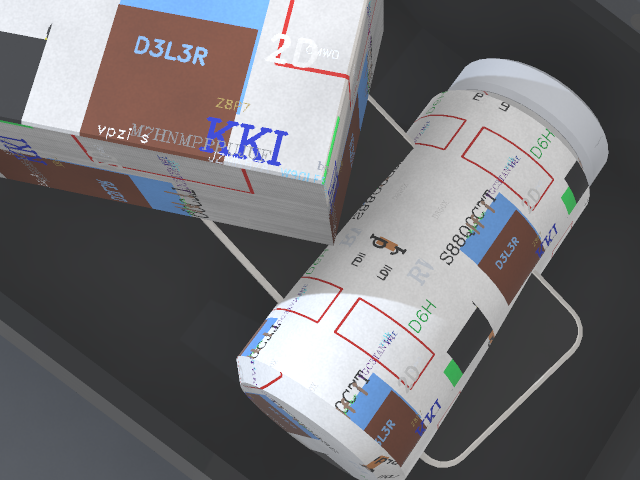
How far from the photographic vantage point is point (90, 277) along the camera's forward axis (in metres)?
0.360

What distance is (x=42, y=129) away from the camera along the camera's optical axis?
0.893ft

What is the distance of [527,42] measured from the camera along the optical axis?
37.3 cm

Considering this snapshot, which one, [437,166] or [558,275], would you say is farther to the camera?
[558,275]

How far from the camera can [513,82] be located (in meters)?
0.341

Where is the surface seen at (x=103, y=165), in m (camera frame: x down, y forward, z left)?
(-0.021, 0.293, 0.062)

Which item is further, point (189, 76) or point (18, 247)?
point (18, 247)

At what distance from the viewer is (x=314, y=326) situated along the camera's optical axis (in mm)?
310

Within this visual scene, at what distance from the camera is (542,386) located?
381 mm

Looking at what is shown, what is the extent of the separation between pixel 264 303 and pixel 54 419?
0.274 feet

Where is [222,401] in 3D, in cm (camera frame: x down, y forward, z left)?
(5.7, 35.8, 3.4)

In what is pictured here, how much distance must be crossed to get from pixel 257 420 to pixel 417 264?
0.089 metres

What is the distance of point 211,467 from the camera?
282 mm

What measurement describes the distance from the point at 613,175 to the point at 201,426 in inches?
7.51

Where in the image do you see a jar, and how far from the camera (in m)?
(426, 270), 0.313 m

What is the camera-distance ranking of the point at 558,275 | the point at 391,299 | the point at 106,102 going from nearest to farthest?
the point at 106,102 < the point at 391,299 < the point at 558,275

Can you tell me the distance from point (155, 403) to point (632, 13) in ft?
0.839

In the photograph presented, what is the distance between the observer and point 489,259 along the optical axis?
32.0 centimetres
